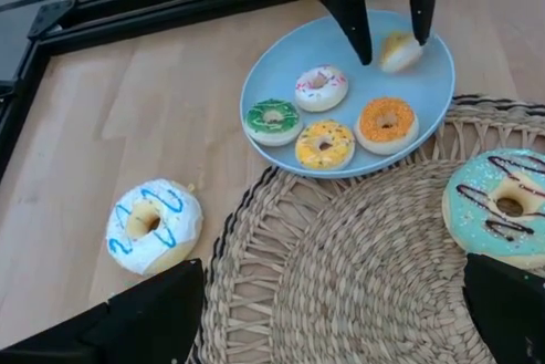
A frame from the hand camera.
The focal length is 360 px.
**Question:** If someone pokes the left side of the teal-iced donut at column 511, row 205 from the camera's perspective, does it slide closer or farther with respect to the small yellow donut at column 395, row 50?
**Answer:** farther

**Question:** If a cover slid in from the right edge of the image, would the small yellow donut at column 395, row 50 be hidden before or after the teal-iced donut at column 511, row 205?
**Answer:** after

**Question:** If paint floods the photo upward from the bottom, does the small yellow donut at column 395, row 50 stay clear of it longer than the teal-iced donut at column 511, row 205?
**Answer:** yes

